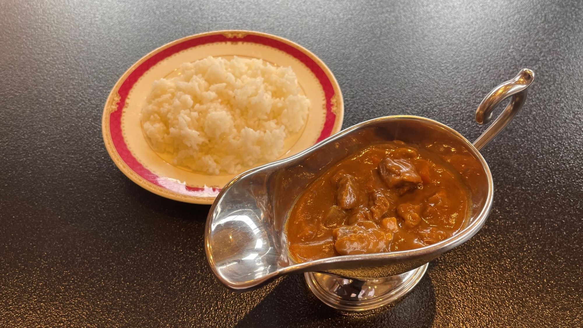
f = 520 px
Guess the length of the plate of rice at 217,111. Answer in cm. Approximately 21.3 cm.
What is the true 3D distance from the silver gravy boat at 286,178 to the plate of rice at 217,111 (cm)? Roughly 14.3 cm in a straight line.
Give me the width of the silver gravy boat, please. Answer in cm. I'd put it at 10.9 cm.
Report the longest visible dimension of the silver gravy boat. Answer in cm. Approximately 23.6 cm.
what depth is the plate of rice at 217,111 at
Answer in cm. Approximately 45.6 cm.
